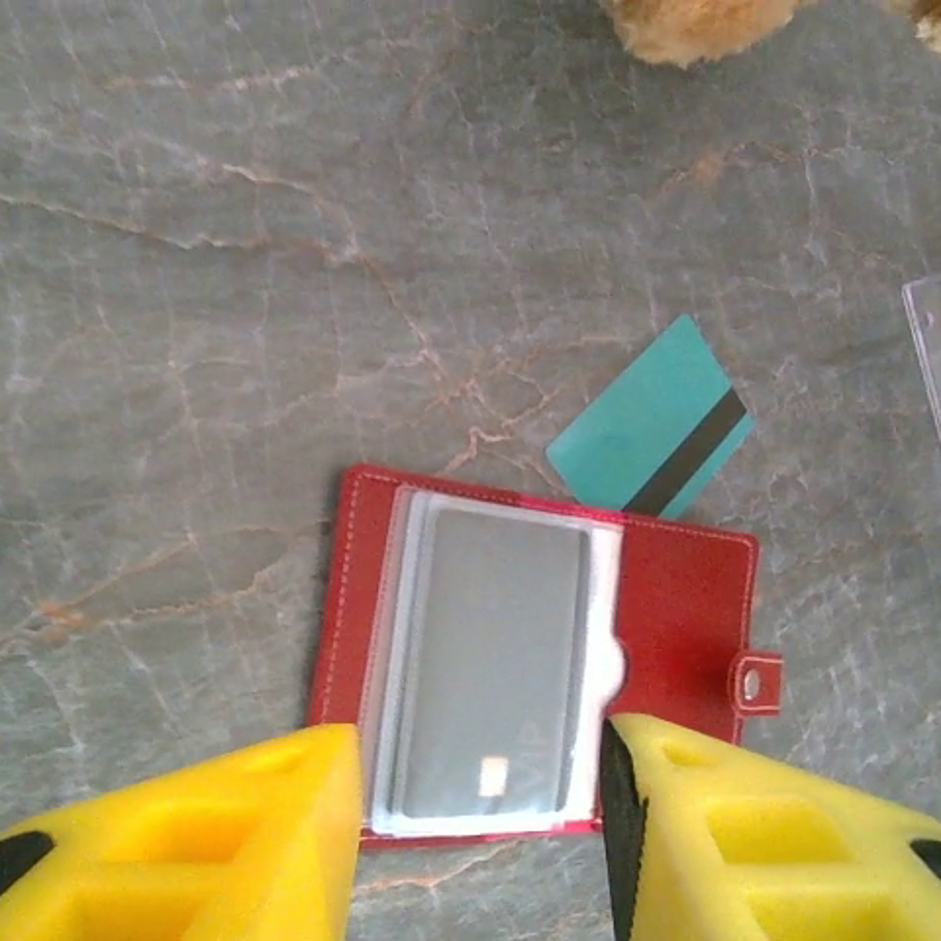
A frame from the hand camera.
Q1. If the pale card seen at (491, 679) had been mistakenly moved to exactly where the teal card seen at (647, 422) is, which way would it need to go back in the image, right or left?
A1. left

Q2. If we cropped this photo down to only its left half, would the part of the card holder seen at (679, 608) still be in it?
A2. no

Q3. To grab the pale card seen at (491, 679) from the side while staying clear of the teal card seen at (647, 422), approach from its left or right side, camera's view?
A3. left

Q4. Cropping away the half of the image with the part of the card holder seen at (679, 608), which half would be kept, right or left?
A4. left

